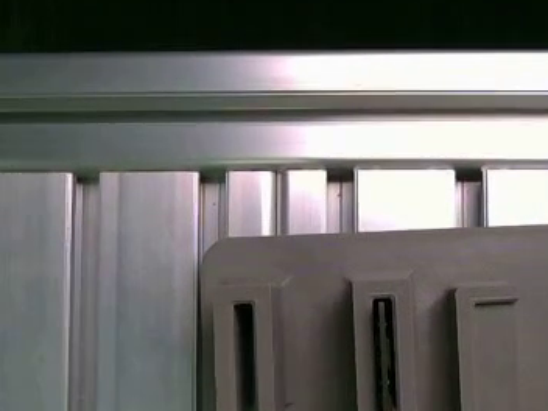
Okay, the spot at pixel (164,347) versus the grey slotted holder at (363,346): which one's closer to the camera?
The grey slotted holder at (363,346).
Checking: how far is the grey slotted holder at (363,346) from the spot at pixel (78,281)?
Approx. 9 centimeters.
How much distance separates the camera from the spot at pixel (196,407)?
Approx. 18 centimeters.
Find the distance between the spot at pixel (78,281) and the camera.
Approx. 19 centimeters.
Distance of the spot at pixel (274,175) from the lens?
Approx. 19 centimeters.
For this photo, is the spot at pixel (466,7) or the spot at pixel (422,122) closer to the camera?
The spot at pixel (422,122).
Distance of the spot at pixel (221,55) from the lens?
Approx. 20 centimeters.
